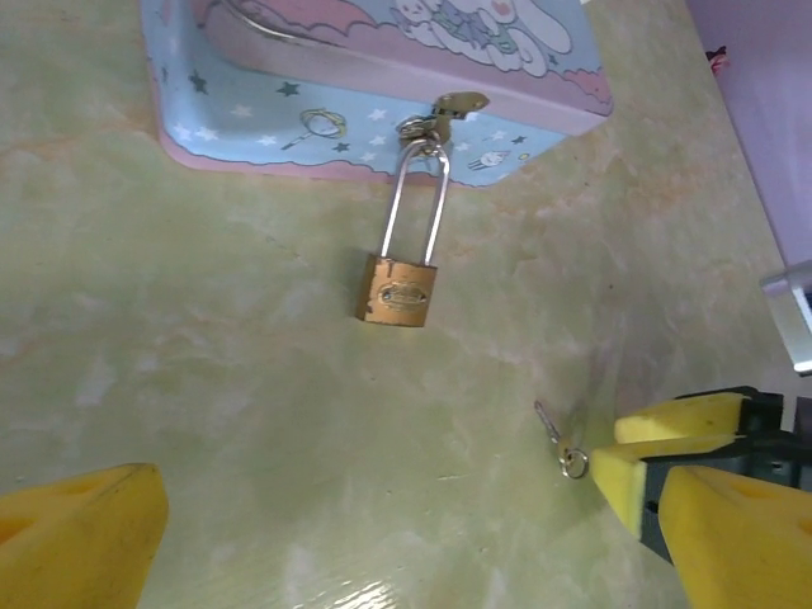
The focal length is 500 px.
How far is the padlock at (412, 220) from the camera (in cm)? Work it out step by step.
Real span ≈ 7.3 cm
Opposite edges: (388, 324), (432, 137)
Span in pixels = √((432 − 388)² + (324 − 137)²) = 192 px
Distance = focal length × real span ÷ span in pixels = 500 × 7.3 ÷ 192 = 19.0 cm
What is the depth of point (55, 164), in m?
0.152
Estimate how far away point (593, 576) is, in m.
0.236
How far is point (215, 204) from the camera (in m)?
0.179
